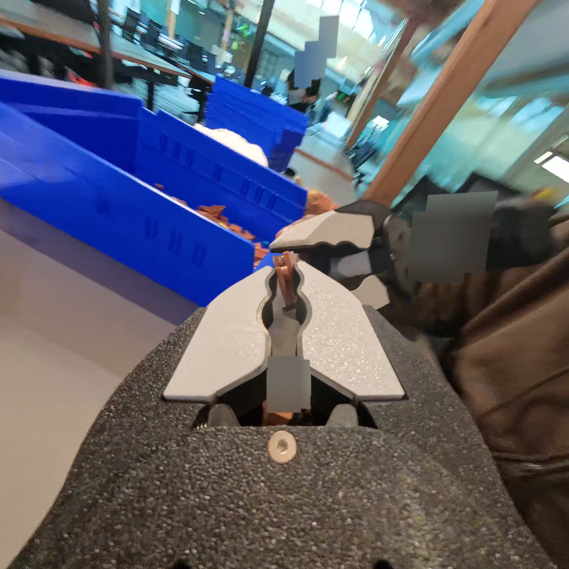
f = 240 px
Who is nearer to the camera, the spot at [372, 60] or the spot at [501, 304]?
spot at [501, 304]
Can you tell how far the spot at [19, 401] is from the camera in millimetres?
141
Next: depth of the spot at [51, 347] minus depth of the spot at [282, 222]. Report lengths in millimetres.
-205
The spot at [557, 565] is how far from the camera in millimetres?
186
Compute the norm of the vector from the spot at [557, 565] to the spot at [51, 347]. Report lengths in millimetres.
415
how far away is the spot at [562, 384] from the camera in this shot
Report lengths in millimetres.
217
